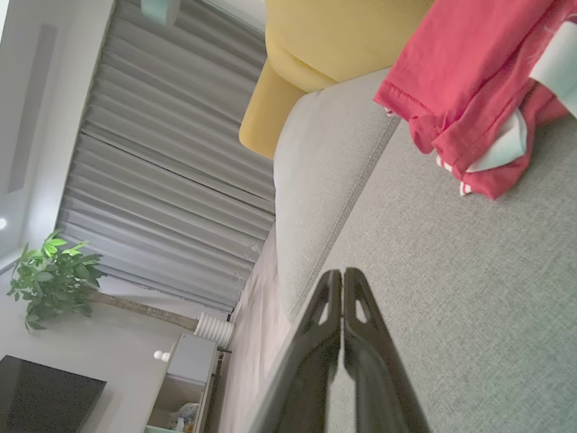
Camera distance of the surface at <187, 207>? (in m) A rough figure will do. Approx. 4.0 metres.
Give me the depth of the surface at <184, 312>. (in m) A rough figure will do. Approx. 4.0 metres.
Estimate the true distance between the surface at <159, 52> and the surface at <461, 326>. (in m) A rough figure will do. Approx. 3.9 metres.
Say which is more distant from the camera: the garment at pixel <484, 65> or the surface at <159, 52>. The surface at <159, 52>.
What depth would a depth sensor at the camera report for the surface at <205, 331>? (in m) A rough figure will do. Approx. 3.5 metres.
